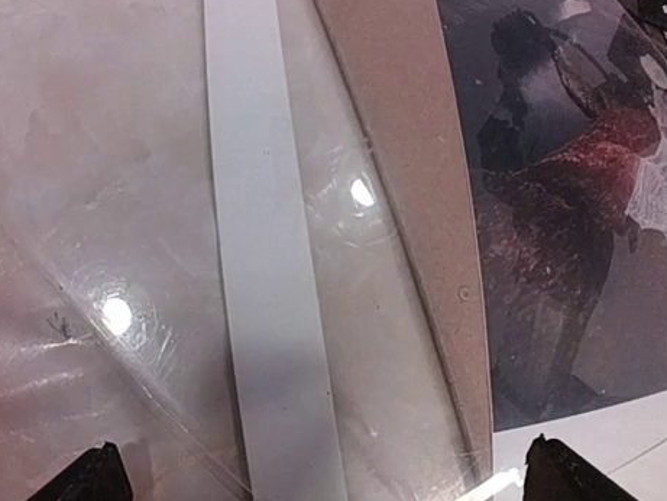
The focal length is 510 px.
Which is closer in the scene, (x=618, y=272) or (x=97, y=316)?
(x=97, y=316)

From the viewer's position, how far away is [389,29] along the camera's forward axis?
17.5cm

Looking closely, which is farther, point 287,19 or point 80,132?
point 287,19

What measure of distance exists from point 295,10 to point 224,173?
67mm

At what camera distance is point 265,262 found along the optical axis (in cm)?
14.0

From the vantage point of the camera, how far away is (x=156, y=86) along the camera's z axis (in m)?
0.143

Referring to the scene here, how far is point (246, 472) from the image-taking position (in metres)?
0.125

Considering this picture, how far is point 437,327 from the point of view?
0.498ft

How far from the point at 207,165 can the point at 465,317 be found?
0.296 ft

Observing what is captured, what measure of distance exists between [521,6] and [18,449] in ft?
0.837

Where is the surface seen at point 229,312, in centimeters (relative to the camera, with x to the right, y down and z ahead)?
(-2.8, 1.6, 13.4)

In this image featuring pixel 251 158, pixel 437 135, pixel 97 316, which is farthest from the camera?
pixel 437 135

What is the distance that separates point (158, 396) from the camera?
0.405 ft

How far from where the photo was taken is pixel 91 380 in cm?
11.9

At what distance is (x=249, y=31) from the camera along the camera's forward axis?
0.514ft

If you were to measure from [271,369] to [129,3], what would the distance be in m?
0.125

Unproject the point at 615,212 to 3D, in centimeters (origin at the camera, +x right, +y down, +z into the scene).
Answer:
(11.9, -1.5, 19.2)
